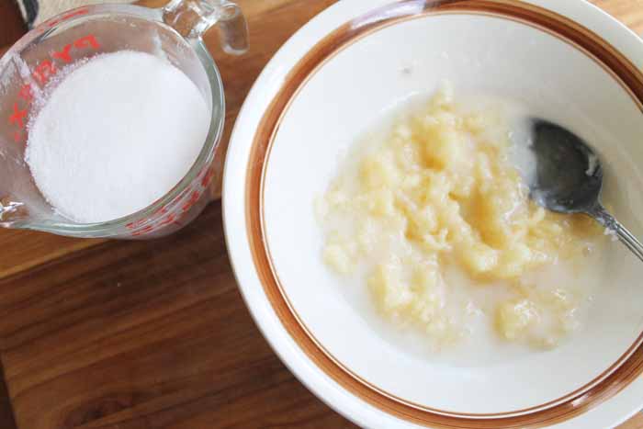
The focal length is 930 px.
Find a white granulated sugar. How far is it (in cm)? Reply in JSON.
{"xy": [115, 135], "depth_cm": 41.6}
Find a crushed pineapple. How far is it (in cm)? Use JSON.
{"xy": [452, 226], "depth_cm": 41.9}
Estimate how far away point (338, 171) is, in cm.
43.6
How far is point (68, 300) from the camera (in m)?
0.436
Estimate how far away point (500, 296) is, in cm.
41.8
